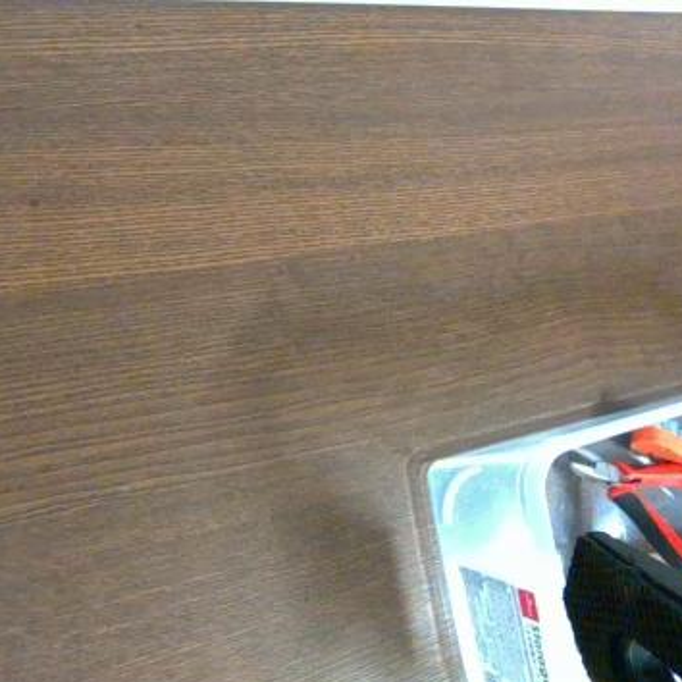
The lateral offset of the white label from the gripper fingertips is 10 cm right.
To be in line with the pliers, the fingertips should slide 23 cm right.
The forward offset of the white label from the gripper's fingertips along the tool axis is 13 cm.
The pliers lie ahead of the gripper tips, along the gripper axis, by 23 cm.
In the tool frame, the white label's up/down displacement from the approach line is 15 cm down.
